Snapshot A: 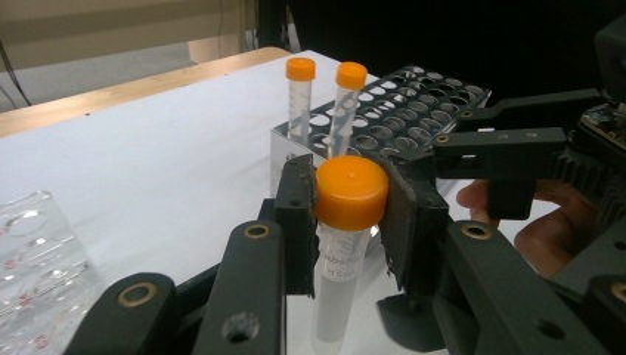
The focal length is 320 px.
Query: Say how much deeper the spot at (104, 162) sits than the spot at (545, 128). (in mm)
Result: 180 mm
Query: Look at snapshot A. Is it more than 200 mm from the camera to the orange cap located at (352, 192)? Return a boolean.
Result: False
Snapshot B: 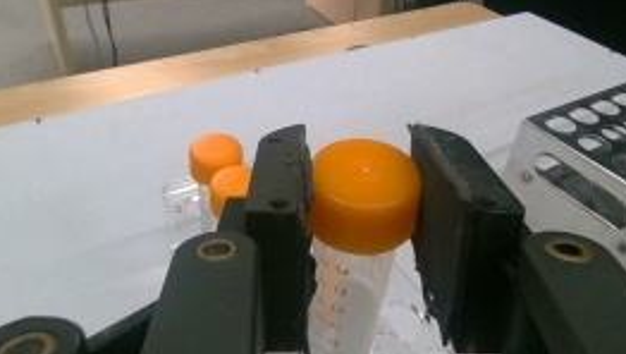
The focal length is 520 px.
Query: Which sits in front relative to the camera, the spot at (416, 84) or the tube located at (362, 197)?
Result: The tube located at (362, 197)
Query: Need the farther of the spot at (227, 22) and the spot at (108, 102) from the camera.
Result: The spot at (227, 22)
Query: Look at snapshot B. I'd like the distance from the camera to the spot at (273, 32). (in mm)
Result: 2184 mm
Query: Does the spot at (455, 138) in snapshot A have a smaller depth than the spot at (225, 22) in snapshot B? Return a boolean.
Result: True
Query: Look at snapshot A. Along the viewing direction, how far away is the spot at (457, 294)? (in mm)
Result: 72 mm
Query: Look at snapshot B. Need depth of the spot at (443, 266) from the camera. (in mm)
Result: 88 mm
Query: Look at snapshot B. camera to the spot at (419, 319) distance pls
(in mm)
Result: 213 mm
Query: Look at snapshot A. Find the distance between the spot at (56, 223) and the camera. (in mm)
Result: 169 mm
